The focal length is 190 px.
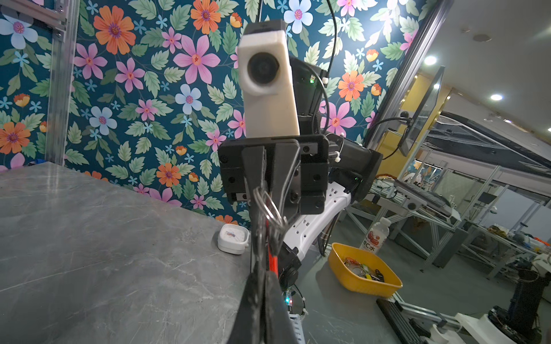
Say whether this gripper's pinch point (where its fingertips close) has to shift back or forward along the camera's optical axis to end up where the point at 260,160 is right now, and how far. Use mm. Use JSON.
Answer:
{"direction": "forward", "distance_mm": 56}

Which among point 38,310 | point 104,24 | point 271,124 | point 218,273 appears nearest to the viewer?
point 271,124

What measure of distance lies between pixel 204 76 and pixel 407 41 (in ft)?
2.182

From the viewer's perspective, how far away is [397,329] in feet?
1.790

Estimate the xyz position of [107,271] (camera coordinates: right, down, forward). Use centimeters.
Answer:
(-32.2, 18.8, 39.4)

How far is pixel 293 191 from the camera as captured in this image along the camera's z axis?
0.169 metres

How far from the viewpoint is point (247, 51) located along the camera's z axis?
12.4 cm

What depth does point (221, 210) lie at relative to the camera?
772mm

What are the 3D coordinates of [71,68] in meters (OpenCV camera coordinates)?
(-0.604, -0.312, 0.605)

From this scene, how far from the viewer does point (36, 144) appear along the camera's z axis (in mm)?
602

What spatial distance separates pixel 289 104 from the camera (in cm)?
15.8

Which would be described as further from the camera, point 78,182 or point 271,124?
point 78,182

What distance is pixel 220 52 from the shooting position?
2.003ft

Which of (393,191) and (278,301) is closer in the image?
(278,301)

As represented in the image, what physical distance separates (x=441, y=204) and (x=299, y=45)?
611mm

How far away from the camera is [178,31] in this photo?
0.590 m

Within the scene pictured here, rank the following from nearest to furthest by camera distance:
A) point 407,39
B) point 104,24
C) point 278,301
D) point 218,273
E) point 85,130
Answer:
1. point 278,301
2. point 218,273
3. point 104,24
4. point 407,39
5. point 85,130

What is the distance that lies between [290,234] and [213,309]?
0.223 metres

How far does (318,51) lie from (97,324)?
0.805 meters

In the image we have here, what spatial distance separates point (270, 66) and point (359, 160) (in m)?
0.360

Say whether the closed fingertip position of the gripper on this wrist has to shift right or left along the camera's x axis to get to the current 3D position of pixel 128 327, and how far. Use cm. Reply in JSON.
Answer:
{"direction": "left", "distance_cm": 23.0}

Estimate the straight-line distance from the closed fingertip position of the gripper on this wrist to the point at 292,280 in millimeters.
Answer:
404

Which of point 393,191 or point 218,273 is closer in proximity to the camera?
point 218,273

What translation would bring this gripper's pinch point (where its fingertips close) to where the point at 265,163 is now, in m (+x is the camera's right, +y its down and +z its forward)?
(0.001, -0.059, 0.057)

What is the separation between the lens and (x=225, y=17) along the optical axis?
22.94 inches

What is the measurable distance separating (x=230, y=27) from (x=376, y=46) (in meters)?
0.469

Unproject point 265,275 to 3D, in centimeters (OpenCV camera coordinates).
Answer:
(0.1, 4.3, 8.7)
